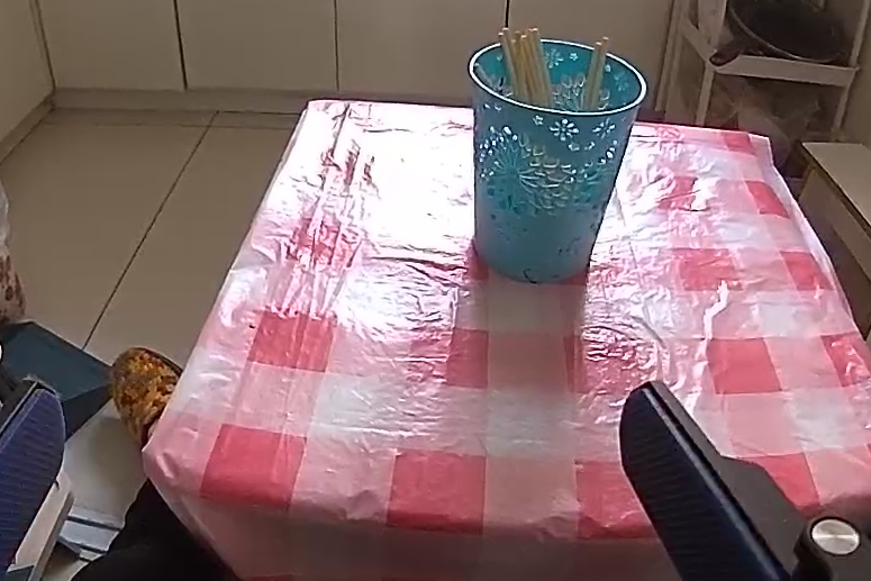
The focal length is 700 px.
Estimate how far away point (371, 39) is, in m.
1.509
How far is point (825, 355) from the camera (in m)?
0.426
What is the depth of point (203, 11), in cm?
151.7
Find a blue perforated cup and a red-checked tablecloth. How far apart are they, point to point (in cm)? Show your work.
Blue perforated cup: pixel (551, 165), depth ≈ 46.2 cm
Red-checked tablecloth: pixel (455, 418), depth ≈ 42.2 cm
Difference in the image plane ≈ 17.7 cm
Depth difference = 46.2 - 42.2 = 4.0 cm
Straight-line distance = √(difference in the image plane² + depth difference²) = √(17.7² + 4.0²) = 18.1 cm
